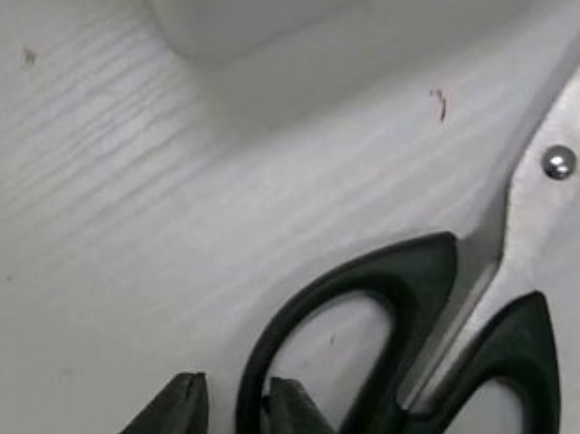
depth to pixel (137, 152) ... 15.0 centimeters
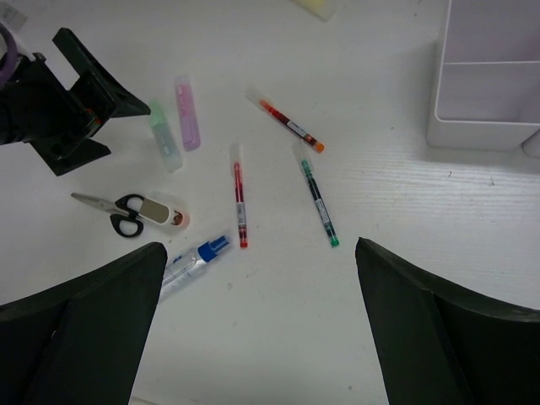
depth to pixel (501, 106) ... 35.2 centimeters
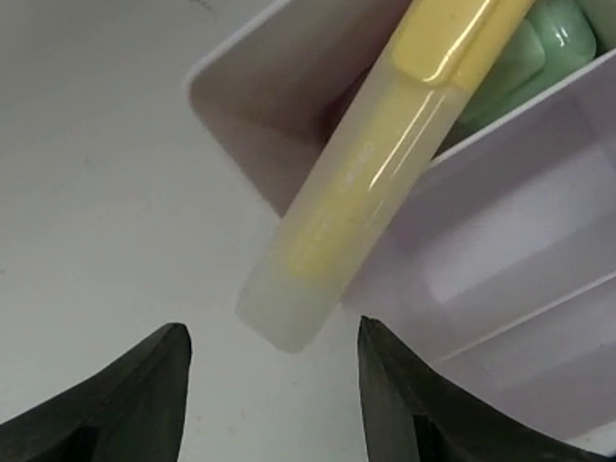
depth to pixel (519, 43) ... 16.4 centimeters
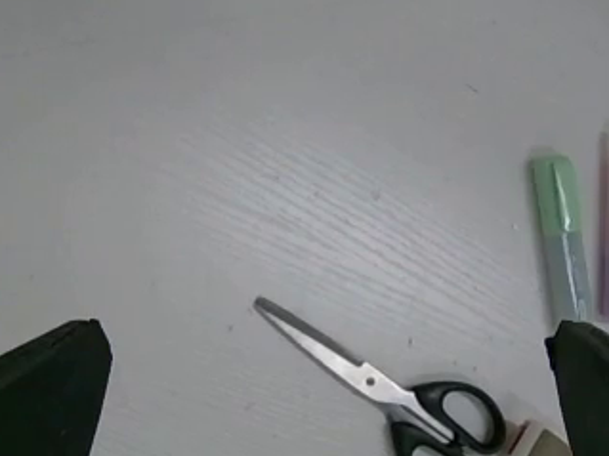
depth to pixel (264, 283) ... 36.6 centimeters
